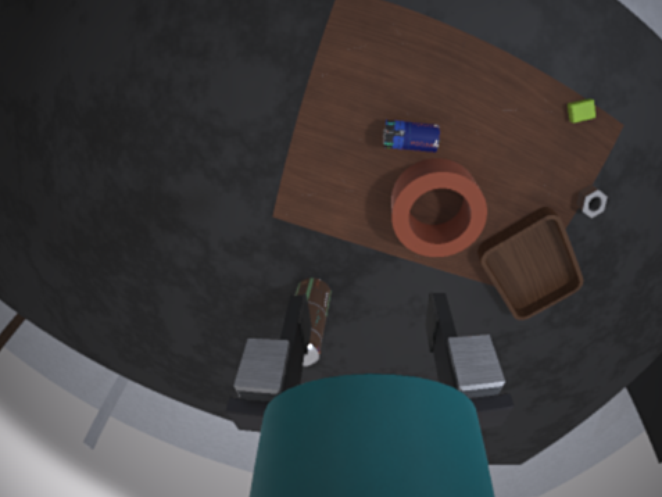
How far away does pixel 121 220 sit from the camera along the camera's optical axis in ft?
1.720

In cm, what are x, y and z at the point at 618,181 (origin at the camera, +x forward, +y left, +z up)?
(36.4, -41.0, 9.3)

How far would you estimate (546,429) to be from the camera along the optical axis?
0.763 meters

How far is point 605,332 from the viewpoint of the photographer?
20.79 inches

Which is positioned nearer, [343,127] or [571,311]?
[343,127]

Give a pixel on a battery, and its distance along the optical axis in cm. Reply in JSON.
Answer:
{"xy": [411, 136], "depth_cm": 35.6}

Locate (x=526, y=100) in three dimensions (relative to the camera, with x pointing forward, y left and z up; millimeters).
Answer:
(336, -231, 176)

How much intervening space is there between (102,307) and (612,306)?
1082 millimetres

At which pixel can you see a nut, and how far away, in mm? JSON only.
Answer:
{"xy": [594, 204], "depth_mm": 384}

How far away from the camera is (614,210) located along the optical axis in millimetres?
389

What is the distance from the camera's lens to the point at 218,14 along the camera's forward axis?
0.331 metres

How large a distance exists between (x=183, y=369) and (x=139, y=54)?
0.677m

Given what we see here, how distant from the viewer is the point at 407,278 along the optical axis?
19.94 inches

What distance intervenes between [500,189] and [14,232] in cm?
104.0

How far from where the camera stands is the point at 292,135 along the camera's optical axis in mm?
408

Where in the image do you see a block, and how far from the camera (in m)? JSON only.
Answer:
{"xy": [582, 110], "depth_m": 0.314}

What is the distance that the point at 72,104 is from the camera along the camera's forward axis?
0.415 m

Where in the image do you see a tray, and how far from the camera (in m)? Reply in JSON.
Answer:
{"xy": [532, 263], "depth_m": 0.457}

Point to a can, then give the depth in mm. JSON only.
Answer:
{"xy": [318, 313], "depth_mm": 471}

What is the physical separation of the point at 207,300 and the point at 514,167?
1.774ft

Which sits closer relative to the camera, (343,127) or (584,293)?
(343,127)
